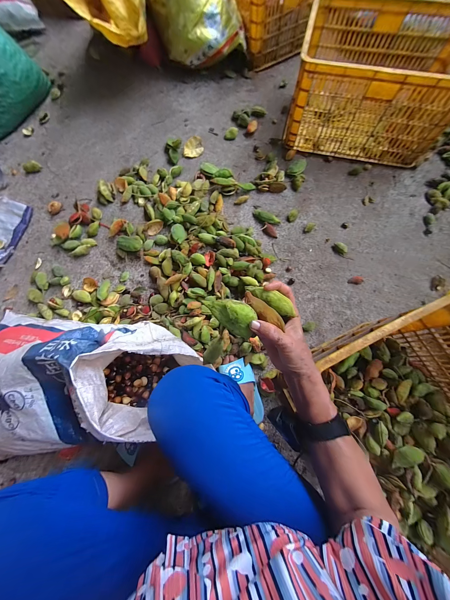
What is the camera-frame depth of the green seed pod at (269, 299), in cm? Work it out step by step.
Opposite edges: (251, 286), (294, 317)
Actual size parallel to the image plane: about 8.3 cm
Apparent size = sqrt((294 - 251)^2 + (317 - 286)^2) = 53 px
Focal length: about 210 px
Distance from the camera = focal length * actual size / apparent size = 210 * 8.3 / 53 = 32.9 cm
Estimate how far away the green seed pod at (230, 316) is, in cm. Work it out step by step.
Opposite edges: (204, 301), (249, 338)
Actual size parallel to the image plane: about 8.8 cm
Apparent size = sqrt((249 - 204)^2 + (338 - 301)^2) = 58 px
Distance from the camera = focal length * actual size / apparent size = 210 * 8.8 / 58 = 31.9 cm
